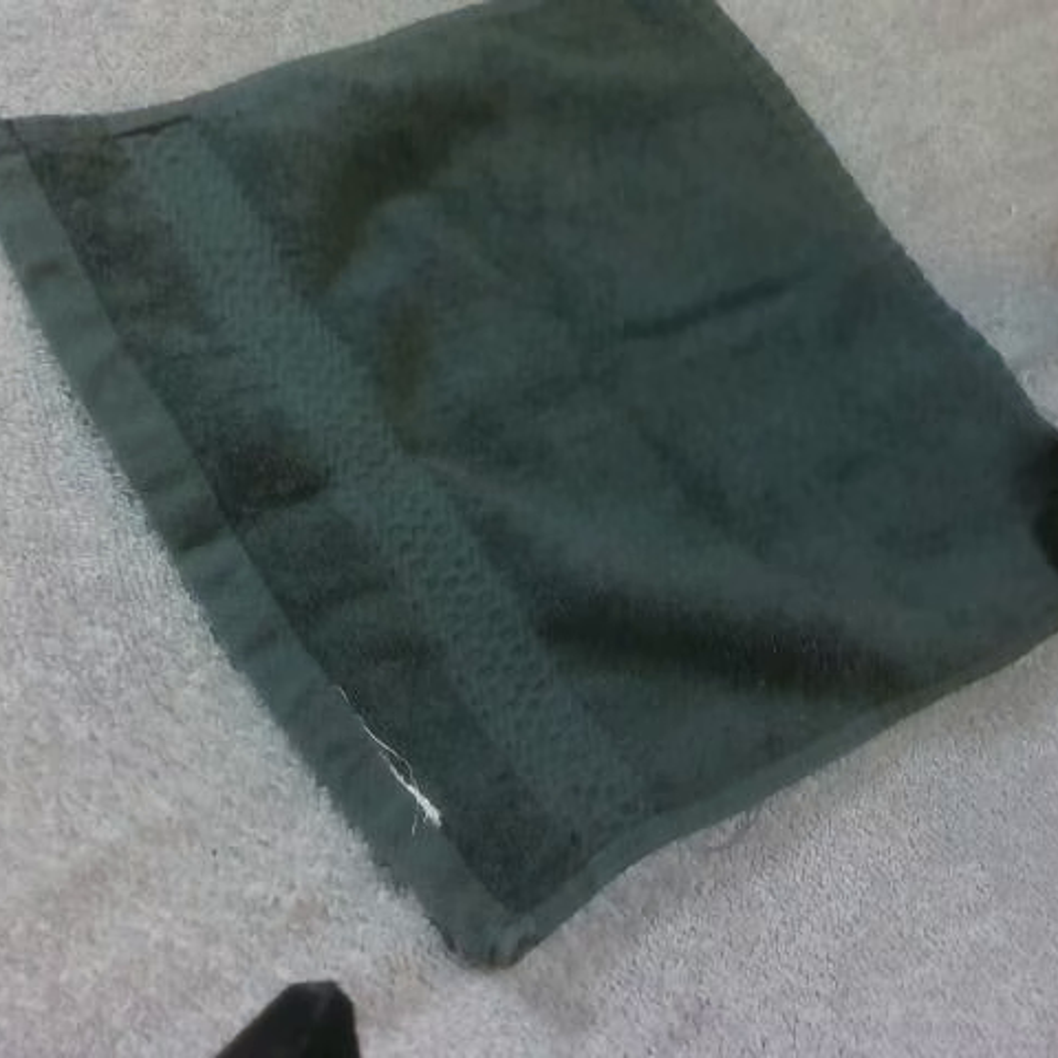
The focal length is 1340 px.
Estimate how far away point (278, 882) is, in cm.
32.4
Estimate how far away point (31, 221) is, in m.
0.380
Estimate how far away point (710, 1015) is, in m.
0.344
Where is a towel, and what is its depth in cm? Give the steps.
Location: (558, 441)
Endpoints: (348, 47), (786, 784)
Span in pixels = sqrt((786 - 348)^2 + (784 - 47)^2) = 857 px
Physical span: about 27.7 cm
Depth = focal length * physical span / span in pixels = 1340 * 27.7 / 857 = 43.3 cm
